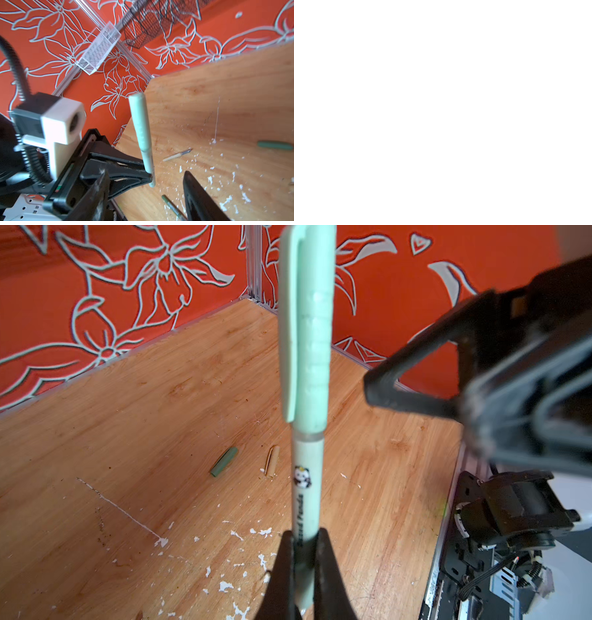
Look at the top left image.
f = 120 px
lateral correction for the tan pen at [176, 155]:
Right by 11.3 centimeters.
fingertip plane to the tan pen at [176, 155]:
26.5 centimeters.
